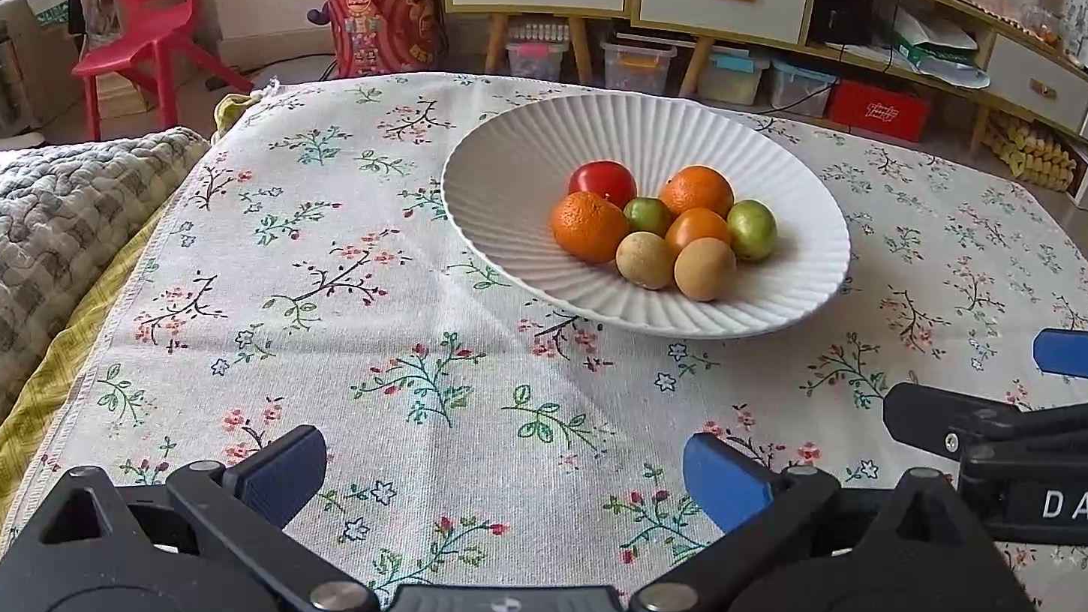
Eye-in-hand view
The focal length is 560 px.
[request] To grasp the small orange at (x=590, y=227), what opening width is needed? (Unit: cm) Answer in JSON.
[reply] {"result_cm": 3.4}
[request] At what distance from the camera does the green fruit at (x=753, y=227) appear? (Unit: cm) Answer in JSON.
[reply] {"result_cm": 24.9}
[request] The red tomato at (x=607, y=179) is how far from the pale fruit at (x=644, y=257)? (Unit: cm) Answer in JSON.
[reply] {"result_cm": 6.2}
